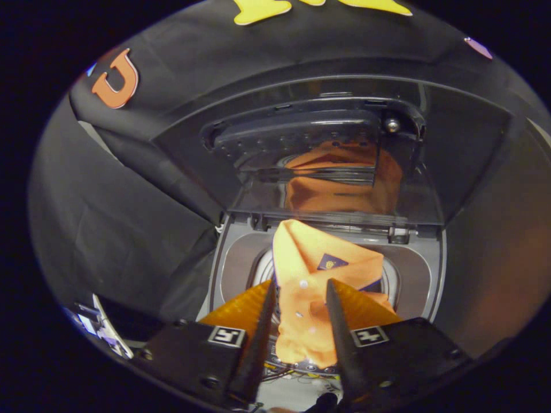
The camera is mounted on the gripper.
Give an estimate of the distance between pixel (252, 112) and pixel (173, 295). [inches]
Answer:
62.7 inches
pixel (243, 304) further from lens than pixel (173, 295)
Write 1 for yes and 0 for no.
Answer:
0
At what distance from the camera does pixel (206, 268) appear? [inches]
Answer:
52.4 inches
quick q: pixel (239, 231) under 20 inches from the cam? Write 1 for yes and 0 for no.
Answer:
1
Is pixel (252, 112) in excess of 3 inches from the lens? Write 1 for yes and 0 for no.
Answer:
1
